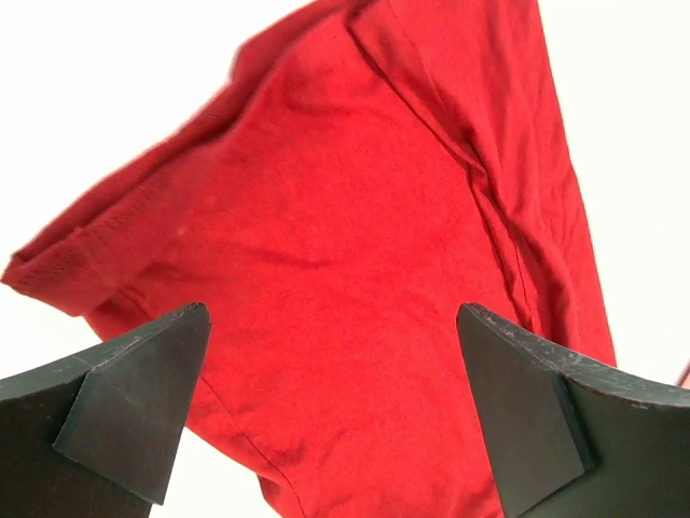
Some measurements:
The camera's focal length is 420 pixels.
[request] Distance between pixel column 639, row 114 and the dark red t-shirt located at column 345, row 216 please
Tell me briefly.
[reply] It's about 0.328 m.
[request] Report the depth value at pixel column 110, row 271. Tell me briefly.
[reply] Roughly 0.170 m from the viewpoint.
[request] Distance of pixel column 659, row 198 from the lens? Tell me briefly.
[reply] That's 0.437 m.
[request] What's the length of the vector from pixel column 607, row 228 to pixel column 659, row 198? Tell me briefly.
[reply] My estimate is 0.098 m.
